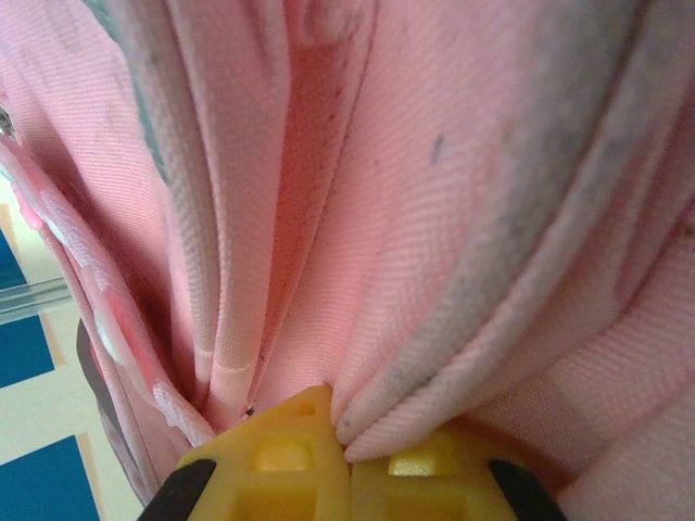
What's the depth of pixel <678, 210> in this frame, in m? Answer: Roughly 0.05 metres from the viewpoint.
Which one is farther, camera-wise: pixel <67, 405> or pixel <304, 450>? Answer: Pixel <67, 405> is further away.
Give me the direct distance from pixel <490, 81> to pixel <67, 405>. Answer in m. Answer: About 0.81 metres.
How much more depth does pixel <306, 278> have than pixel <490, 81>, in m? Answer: Estimated 0.04 metres.
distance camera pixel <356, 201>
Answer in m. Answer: About 0.07 metres from the camera.
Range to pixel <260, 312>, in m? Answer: Close to 0.09 metres.
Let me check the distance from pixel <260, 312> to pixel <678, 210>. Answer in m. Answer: Approximately 0.07 metres.
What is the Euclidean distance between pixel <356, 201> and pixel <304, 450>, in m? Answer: About 0.04 metres, straight-line.
